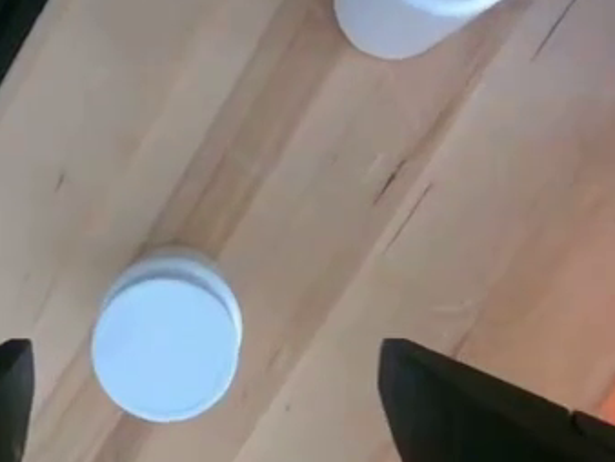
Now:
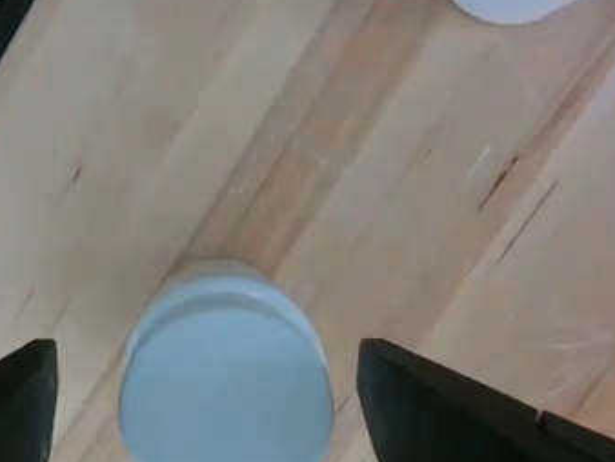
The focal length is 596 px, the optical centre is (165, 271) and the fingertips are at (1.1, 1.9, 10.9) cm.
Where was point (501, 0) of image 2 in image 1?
[386, 41]
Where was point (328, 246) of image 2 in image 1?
[259, 233]
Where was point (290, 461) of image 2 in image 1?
[210, 386]
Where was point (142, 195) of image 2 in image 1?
[113, 196]
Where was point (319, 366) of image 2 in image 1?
[234, 329]
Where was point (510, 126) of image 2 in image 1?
[397, 138]
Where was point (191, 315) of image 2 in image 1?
[144, 287]
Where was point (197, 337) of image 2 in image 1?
[148, 301]
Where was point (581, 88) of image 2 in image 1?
[450, 109]
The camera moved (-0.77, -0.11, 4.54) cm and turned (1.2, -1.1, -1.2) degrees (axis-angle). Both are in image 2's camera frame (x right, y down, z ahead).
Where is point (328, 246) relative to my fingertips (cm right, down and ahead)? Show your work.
Same point in image 1: (259, 233)
Lens distortion: small
With the camera's turn undone = (259, 233) rotated by (-1.2, 1.1, 1.2) degrees = (271, 248)
Parallax in x = 271 − 328 = -57 px
Pixels from centre = 271 − 165 = 106 px
Depth = (focal length × move right − pixels from centre × move ahead) / parallax = (596 × (-0.77) − 106 × 4.54) / (-57) = (-458.92 − 481.24) / (-57) = -940.16 / (-57) = 16.5 cm
Right of the camera = (x − centre x) × depth / focal length = (328 − 165) × 16.5 / 596 = 4.5 cm
Down from the camera = (y − centre y) × depth / focal length = (246 − 271) × 16.5 / 596 = -0.7 cm
Offset = (right, down, depth) − fingertips = (4.5, -0.7, 16.5) − (1.1, 1.9, 10.9) = (3.4, -2.6, 5.6) cm
Between the fingers? no
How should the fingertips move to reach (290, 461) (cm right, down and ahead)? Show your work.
Same point in image 1: (210, 386)
Lens distortion: small
With the camera's turn undone = (210, 386) rotated by (-1.2, 1.1, 1.2) degrees = (219, 400)
Parallax in x = 219 − 290 = -71 px
Pixels from centre = 219 − 165 = 54 px
Depth = (focal length × move right − pixels from centre × move ahead) / parallax = (596 × (-0.77) − 54 × 4.54) / (-71) = (-458.92 − 245.16) / (-71) = -704.08 / (-71) = 9.9 cm
Right of the camera = (x − centre x) × depth / focal length = (290 − 165) × 9.9 / 596 = 2.1 cm
Down from the camera = (y − centre y) × depth / focal length = (461 − 271) × 9.9 / 596 = 3.2 cm
Offset = (right, down, depth) − fingertips = (2.1, 3.2, 9.9) − (1.1, 1.9, 10.9) = (1.0, 1.3, -1.0) cm
Between the fingers? yes
